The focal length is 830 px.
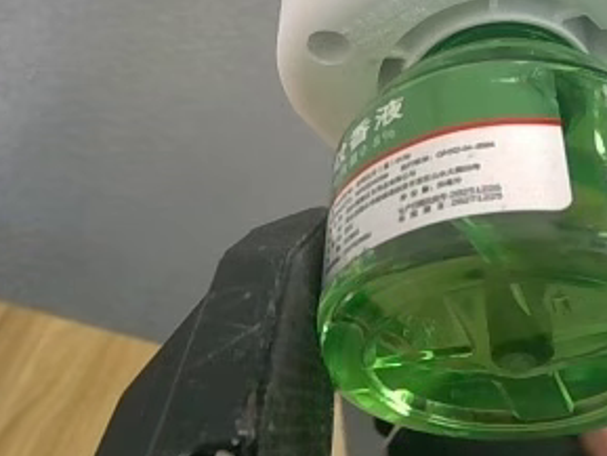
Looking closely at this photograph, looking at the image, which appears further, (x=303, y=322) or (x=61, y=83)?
(x=61, y=83)

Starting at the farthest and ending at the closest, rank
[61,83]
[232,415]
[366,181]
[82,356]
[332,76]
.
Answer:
[61,83] → [82,356] → [332,76] → [366,181] → [232,415]

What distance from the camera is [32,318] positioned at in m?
0.519

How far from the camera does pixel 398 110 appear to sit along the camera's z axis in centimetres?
8.8

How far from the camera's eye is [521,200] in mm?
75

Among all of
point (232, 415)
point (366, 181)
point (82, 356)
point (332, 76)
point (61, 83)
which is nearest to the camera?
point (232, 415)

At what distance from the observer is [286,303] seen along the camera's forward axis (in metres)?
0.082

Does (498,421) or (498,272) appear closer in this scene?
(498,272)

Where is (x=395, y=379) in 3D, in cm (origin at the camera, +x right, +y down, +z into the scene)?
(1.0, 1.6, 9.1)

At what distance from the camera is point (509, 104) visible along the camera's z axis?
8.2cm

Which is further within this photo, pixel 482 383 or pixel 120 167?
pixel 120 167

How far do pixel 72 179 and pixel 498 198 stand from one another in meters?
0.684

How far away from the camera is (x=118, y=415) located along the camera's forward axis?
0.232ft

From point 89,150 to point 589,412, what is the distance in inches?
25.99

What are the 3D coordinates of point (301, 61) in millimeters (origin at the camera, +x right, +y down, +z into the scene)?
(0, -22, 113)

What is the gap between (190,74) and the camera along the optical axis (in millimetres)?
695

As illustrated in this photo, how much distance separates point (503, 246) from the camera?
0.075 meters

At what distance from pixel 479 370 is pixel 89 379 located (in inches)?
16.45

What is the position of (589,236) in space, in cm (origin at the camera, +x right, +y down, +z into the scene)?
(2.6, 0.1, 7.3)

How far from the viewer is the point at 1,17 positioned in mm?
661

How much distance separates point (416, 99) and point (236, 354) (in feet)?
0.108

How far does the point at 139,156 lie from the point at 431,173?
2.166 feet
